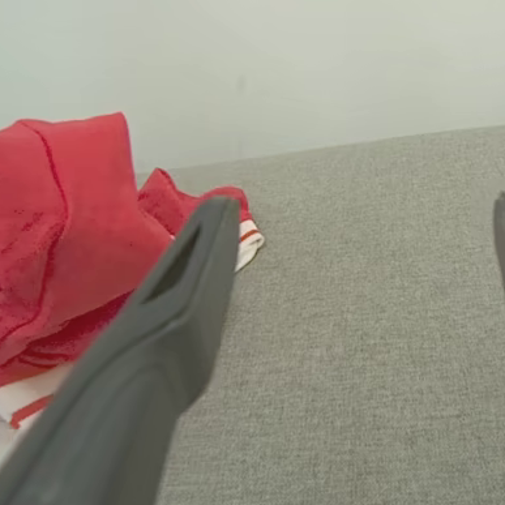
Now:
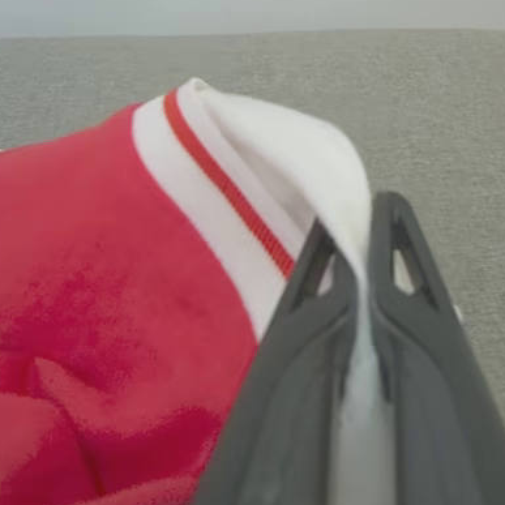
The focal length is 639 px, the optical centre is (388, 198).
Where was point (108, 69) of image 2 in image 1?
[495, 149]
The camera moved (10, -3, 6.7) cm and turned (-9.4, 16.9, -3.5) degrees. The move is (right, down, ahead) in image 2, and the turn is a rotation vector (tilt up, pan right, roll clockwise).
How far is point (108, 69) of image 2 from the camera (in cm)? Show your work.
In image 1: (495, 149)
Lens distortion: small
Without the rotation = (495, 149) rotated by (9.4, -16.9, 3.5) degrees = (311, 42)
Shift in x = 311 - 108 = 203 px
Pixels from centre = 311 - 388 = -77 px
Depth = (focal length × move right - pixels from centre × move ahead) / shift = (639 × 10 - (-77) × 6.7) / 203 = (6390 - (-515.9)) / 203 = 6905.9 / 203 = 34.0 cm
